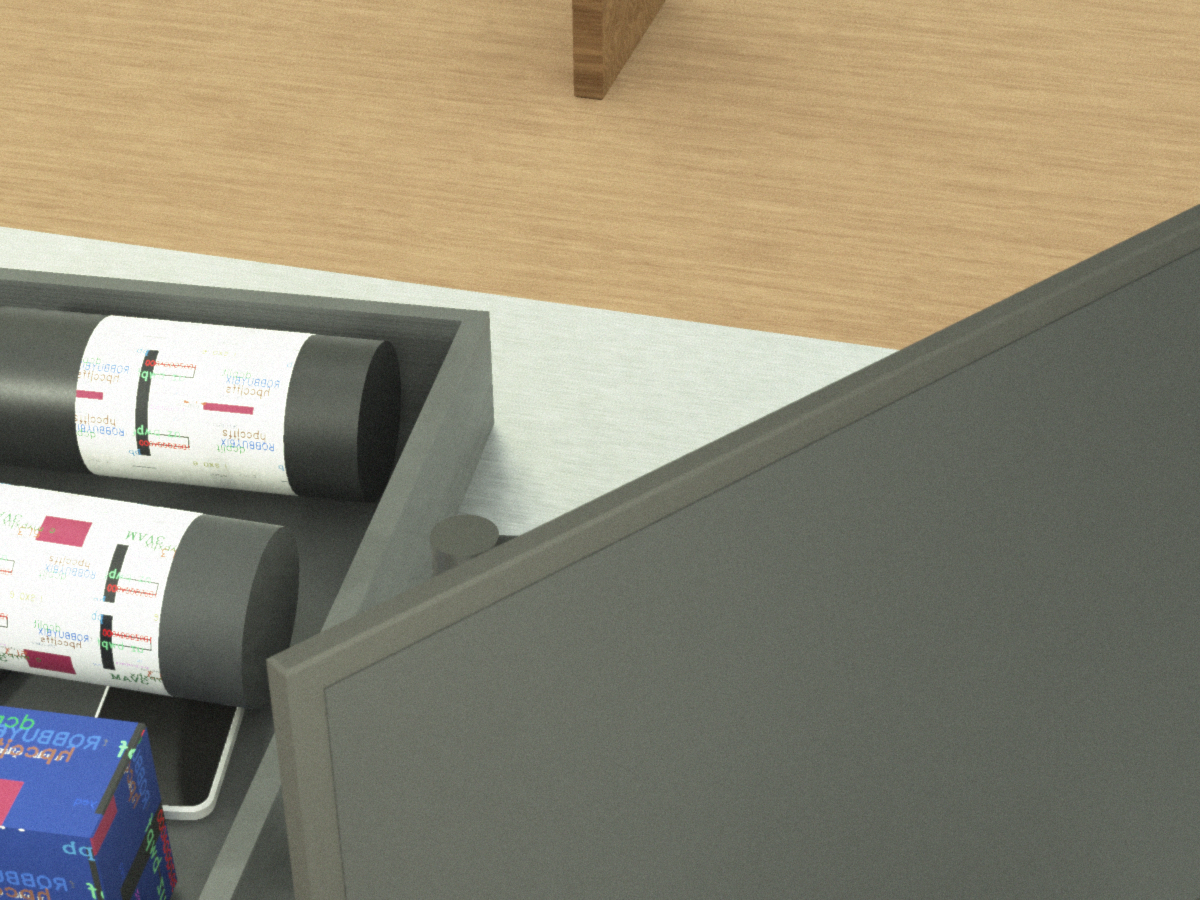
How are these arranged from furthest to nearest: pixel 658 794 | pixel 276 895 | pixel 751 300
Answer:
pixel 751 300, pixel 276 895, pixel 658 794

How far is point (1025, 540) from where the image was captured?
67.5 cm

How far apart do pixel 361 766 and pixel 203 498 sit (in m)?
0.754

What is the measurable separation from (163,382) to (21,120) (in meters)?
2.284

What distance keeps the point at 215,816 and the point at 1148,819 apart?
44.5 centimetres

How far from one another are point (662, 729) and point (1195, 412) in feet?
0.704

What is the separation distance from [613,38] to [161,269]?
79.32 inches

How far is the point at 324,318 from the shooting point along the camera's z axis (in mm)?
1293

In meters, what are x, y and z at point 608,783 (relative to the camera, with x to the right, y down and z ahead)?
(0.002, 0.086, 0.594)

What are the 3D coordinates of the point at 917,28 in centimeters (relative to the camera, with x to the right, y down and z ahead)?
(49.5, -65.7, 360.2)

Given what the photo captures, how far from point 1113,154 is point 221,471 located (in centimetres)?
225.9

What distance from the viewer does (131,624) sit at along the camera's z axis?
1.062 metres

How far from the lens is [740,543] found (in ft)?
1.920

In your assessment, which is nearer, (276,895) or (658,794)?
(658,794)

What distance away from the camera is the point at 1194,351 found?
0.689 m

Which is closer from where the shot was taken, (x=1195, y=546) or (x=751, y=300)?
(x=1195, y=546)

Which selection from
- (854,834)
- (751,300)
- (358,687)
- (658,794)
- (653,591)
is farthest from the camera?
(751,300)

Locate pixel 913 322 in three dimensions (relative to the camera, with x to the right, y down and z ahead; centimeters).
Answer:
(39.1, -15.9, 288.3)

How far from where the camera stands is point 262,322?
1.302 meters

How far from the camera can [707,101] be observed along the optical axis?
3.400 metres

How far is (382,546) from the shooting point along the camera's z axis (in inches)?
43.57

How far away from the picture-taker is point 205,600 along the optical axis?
105.7 cm

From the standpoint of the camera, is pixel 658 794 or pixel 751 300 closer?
pixel 658 794
